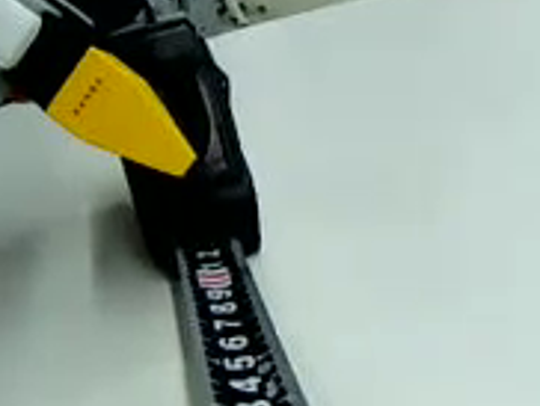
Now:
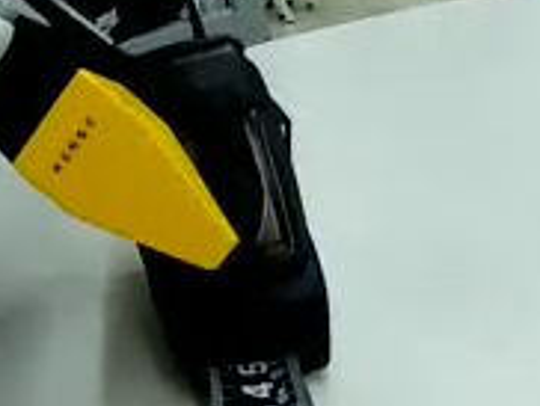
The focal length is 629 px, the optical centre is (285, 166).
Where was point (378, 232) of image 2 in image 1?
[301, 173]
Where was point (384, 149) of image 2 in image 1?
[310, 116]
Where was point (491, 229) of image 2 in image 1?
[388, 166]
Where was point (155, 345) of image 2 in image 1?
[130, 258]
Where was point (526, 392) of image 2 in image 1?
[402, 265]
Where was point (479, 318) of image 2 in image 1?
[372, 222]
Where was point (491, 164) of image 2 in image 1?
[394, 122]
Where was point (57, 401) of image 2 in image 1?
[56, 301]
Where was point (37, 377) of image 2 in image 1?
[38, 288]
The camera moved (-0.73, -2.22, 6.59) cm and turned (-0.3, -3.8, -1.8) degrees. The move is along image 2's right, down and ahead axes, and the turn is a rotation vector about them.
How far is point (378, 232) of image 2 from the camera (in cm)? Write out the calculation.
In image 1: (301, 173)
Lens distortion: small
With the camera's turn undone = (301, 173) rotated by (0.3, 3.8, 1.8) degrees = (343, 171)
Shift in y = 171 - 232 = -61 px
Pixels from centre = 171 - 166 = 5 px
Depth = (focal length · move down - pixels from centre · move ahead) / shift = (629 · (-2.22) - 5 · 6.59) / (-61) = (-1396.38 - 32.95) / (-61) = -1429.33 / (-61) = 23.4 cm
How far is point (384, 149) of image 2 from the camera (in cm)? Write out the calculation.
In image 1: (310, 116)
Lens distortion: small
With the camera's turn undone = (310, 116) rotated by (0.3, 3.8, 1.8) degrees = (354, 114)
Shift in y = 114 - 149 = -35 px
Pixels from centre = 114 - 166 = -52 px
Depth = (focal length · move down - pixels from centre · move ahead) / shift = (629 · (-2.22) - (-52) · 6.59) / (-35) = (-1396.38 - (-342.68)) / (-35) = -1053.7 / (-35) = 30.1 cm
